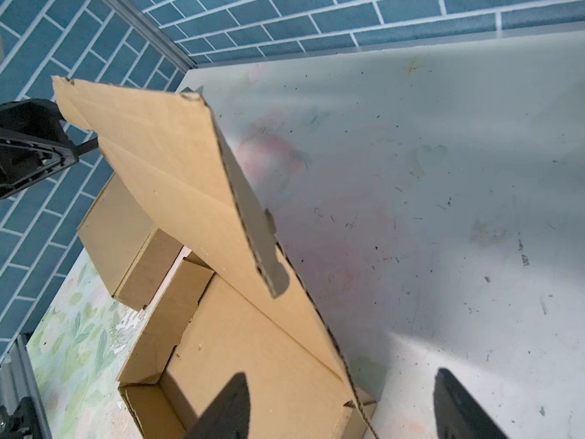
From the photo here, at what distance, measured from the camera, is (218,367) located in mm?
377

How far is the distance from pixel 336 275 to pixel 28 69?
30.12 inches

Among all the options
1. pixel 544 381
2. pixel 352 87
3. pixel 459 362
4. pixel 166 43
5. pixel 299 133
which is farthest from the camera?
pixel 166 43

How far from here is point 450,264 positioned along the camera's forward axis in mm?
253

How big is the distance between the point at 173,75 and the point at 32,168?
630mm

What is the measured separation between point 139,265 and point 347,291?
1.111ft

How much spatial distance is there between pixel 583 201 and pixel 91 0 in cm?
95.3

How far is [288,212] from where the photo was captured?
0.41 metres

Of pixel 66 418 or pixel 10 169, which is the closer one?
pixel 10 169

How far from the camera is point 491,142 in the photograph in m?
0.27

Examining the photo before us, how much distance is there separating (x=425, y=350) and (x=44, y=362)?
743 millimetres

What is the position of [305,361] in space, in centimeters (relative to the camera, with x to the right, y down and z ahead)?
(1.6, 13.7, 30.6)

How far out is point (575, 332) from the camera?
0.603 feet

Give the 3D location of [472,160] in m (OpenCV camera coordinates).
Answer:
(0.184, -0.057, 0.275)

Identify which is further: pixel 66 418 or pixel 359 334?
pixel 66 418

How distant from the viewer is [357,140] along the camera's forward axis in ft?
1.24

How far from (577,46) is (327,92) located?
0.986 ft

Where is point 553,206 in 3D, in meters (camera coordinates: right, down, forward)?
(0.221, -0.010, 0.218)

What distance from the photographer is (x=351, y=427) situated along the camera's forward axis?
0.24 metres

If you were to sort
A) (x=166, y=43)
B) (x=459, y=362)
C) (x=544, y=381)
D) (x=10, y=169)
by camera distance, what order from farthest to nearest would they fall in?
(x=166, y=43) → (x=10, y=169) → (x=459, y=362) → (x=544, y=381)

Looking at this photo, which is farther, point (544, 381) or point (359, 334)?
point (359, 334)

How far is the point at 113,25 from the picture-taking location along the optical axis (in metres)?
0.76

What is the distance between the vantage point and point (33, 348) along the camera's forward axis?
71.3cm
